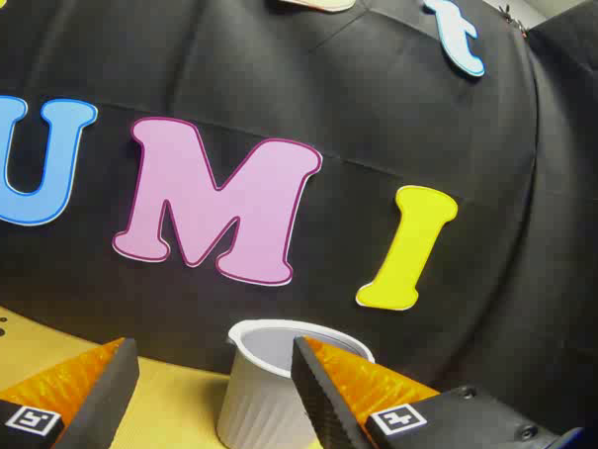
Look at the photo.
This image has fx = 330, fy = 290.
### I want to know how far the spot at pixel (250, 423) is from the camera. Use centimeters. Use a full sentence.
The range from the camera to the spot at pixel (250, 423) is 38.2 cm.

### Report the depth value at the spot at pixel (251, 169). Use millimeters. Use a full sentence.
In this image, the depth of the spot at pixel (251, 169) is roughly 539 mm.

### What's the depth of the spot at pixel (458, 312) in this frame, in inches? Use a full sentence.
The estimated depth of the spot at pixel (458, 312) from the camera is 28.2 in.

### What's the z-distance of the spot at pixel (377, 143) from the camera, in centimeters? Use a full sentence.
The range from the camera to the spot at pixel (377, 143) is 58.6 cm.

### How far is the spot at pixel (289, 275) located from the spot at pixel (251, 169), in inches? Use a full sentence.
The actual distance between the spot at pixel (289, 275) and the spot at pixel (251, 169) is close to 9.5 in.

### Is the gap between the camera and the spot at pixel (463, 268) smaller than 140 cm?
Yes.

